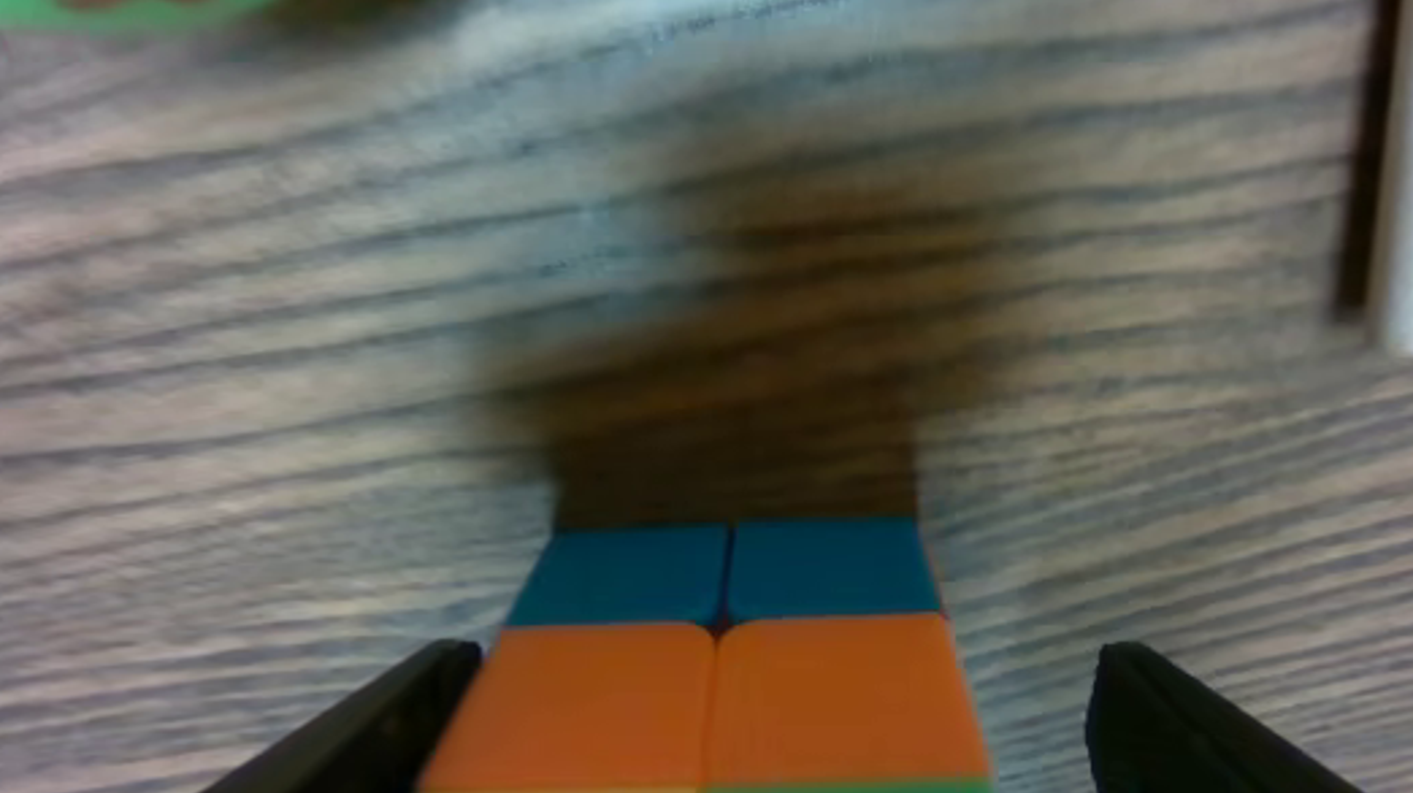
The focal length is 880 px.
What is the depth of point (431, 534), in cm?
12.2
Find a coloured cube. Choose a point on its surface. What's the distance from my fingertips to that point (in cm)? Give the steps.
Where the fingertips would meet: pixel (772, 695), depth: about 9.5 cm
Coloured cube: pixel (840, 567), depth: about 10.3 cm
Forward = object depth - fingertip depth = 10.3 - 9.5 = 0.8 cm
Right of the fingertips: about 0.8 cm
Down from the fingertips: about -1.2 cm
Total distance = sqrt(forward^2 + right^2 + down^2) = sqrt(0.8^2 + 0.8^2 + (-1.2)^2) = 1.6 cm
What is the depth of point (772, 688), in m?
0.079
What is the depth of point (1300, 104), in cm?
10.5
